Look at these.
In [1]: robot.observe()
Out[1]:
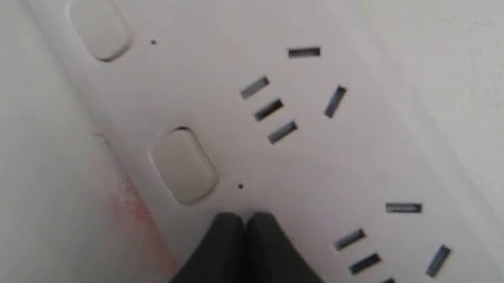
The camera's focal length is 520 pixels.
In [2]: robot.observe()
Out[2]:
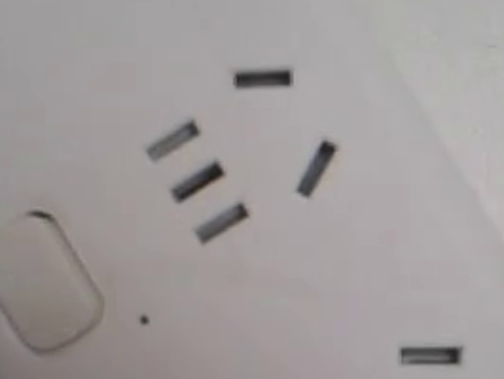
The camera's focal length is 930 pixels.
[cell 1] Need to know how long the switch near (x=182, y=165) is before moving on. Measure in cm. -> 1.9 centimetres
